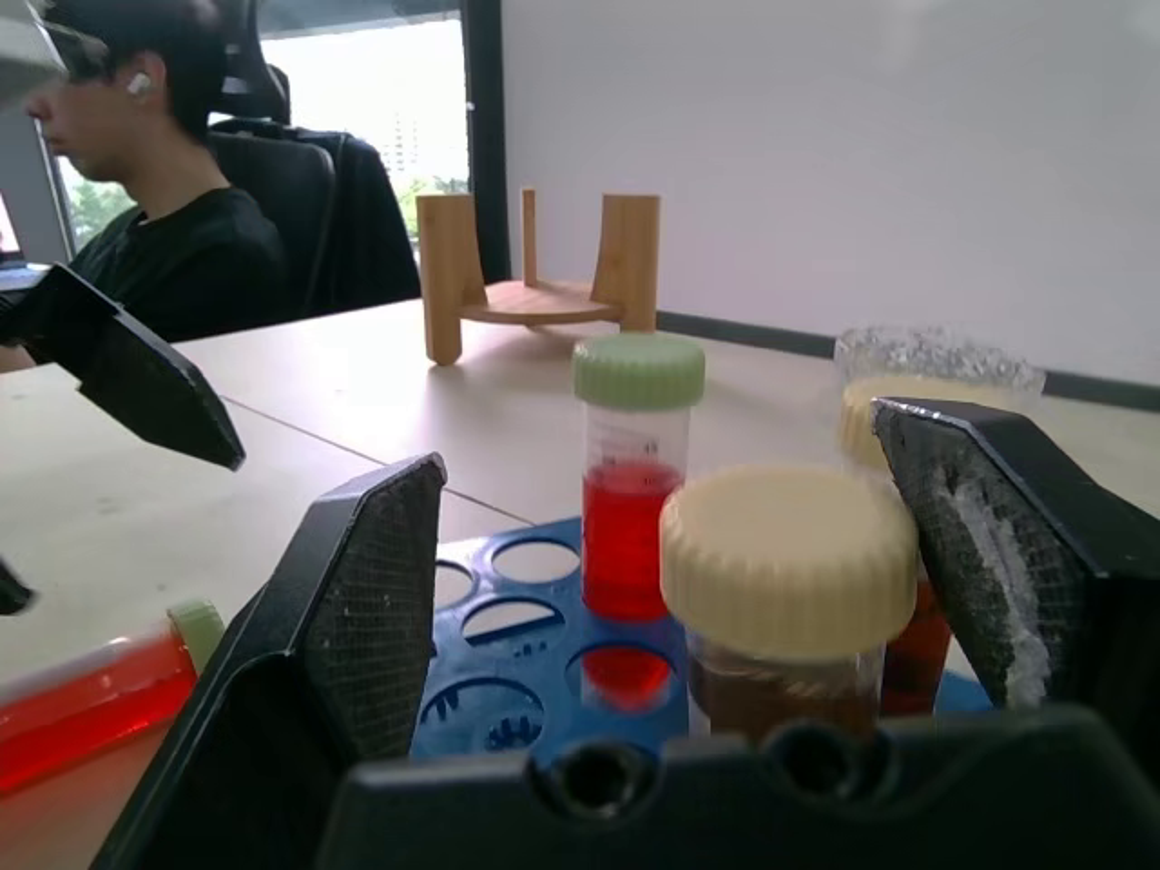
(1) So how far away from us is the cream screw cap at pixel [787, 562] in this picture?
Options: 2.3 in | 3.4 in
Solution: 3.4 in
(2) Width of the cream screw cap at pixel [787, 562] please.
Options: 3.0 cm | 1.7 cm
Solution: 3.0 cm
